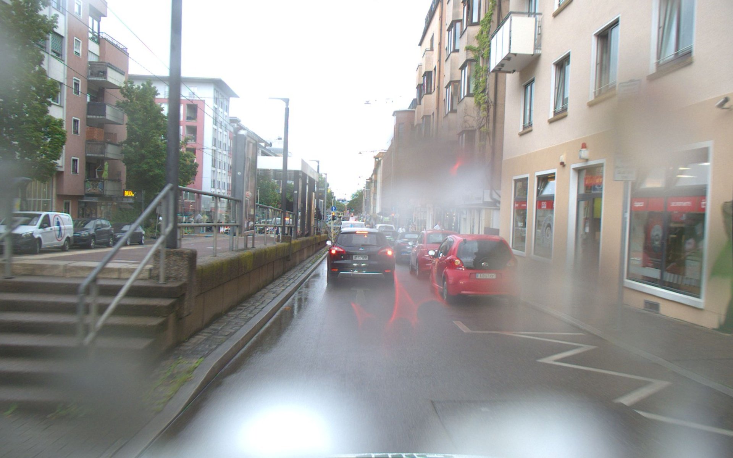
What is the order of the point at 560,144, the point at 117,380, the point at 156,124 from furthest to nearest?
the point at 156,124 → the point at 560,144 → the point at 117,380

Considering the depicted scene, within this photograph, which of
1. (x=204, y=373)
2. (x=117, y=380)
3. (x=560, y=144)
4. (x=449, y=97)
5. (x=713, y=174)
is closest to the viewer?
(x=117, y=380)

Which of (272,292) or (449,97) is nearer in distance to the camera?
(272,292)

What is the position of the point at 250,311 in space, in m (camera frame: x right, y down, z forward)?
(-2.01, 1.35, 10.16)

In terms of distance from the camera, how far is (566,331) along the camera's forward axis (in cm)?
994

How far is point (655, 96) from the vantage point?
39.4 ft

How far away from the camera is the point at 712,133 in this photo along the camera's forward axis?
1002 cm

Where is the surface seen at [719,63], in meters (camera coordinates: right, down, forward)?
(5.57, -2.48, 9.91)

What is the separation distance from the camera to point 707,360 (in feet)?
24.6

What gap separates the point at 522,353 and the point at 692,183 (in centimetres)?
506

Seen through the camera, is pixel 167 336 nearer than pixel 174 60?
Yes

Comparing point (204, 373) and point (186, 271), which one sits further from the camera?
point (186, 271)

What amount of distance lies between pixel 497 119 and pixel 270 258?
16319 mm

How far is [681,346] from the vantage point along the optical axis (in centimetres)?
832

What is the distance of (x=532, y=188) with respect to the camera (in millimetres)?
19970

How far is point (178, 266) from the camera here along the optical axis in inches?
270

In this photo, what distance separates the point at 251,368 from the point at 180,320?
3.18ft

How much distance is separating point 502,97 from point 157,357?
23165mm

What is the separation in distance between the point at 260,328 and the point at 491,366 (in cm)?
360

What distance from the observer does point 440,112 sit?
42.3 metres

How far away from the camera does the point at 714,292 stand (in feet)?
32.2

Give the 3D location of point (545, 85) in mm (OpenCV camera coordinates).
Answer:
(5358, -4134, 19128)

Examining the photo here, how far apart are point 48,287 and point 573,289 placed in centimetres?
1279
